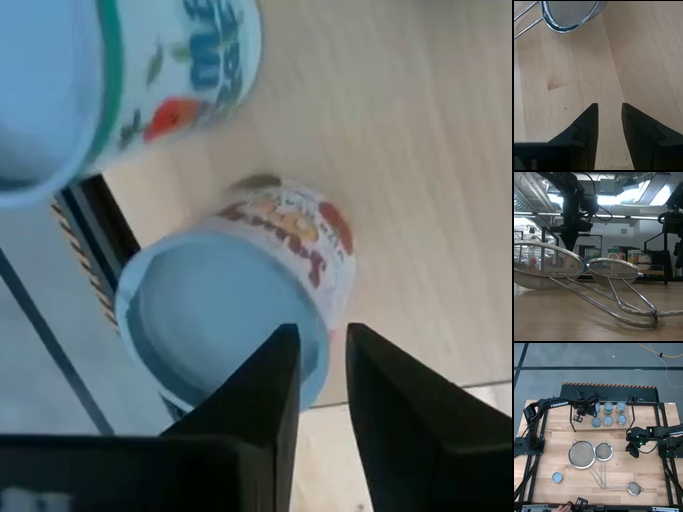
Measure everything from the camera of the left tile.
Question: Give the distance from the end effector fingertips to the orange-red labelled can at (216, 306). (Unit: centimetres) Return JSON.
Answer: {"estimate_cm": 3.9}

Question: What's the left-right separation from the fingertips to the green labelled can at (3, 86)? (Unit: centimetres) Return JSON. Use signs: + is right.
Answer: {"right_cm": -6.5}

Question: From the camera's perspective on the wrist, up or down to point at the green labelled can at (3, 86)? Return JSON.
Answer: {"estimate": "up"}

